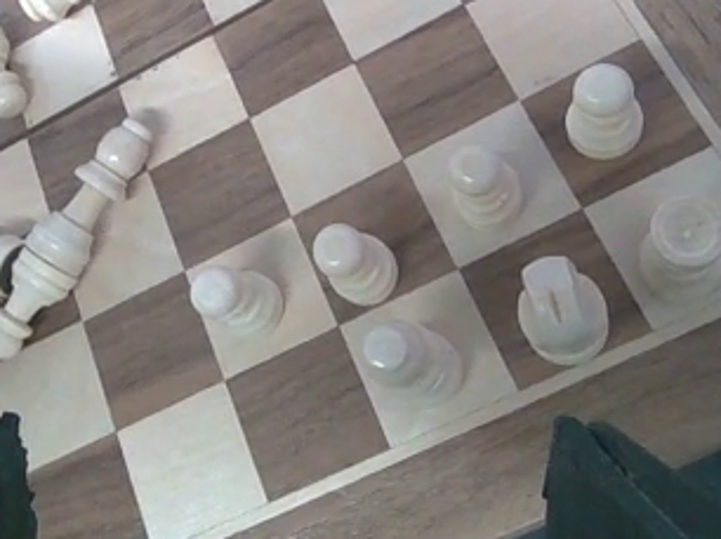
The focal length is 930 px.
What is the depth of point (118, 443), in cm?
22.4
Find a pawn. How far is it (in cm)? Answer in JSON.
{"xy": [604, 118], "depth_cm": 19.0}
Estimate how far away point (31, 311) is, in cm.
23.4
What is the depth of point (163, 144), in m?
0.246
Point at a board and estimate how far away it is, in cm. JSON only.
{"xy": [378, 17], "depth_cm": 23.7}
